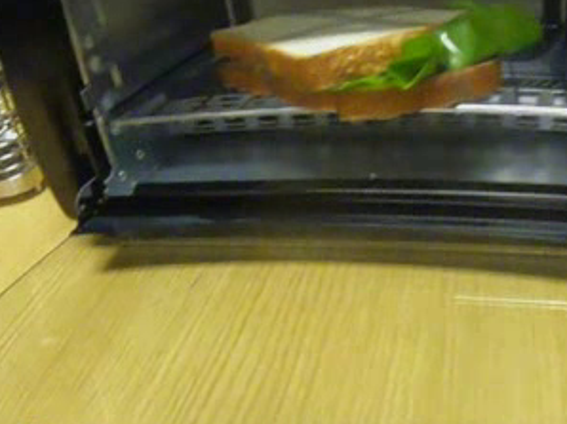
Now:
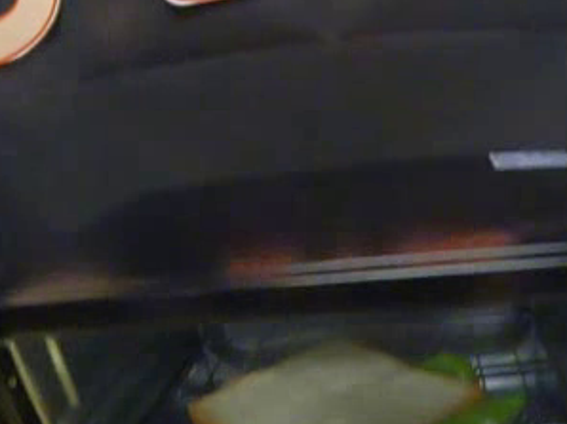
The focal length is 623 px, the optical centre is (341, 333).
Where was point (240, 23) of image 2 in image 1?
out of view
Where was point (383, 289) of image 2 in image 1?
out of view
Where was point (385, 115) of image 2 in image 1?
out of view
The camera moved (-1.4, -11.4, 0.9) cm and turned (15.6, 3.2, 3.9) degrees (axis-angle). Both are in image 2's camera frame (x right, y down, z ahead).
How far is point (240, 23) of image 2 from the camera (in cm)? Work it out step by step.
In image 1: out of view, so can't triangulate
Depth ≈ 54.5 cm
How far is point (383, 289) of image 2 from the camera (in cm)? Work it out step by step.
In image 1: out of view, so can't triangulate
Depth ≈ 18.0 cm
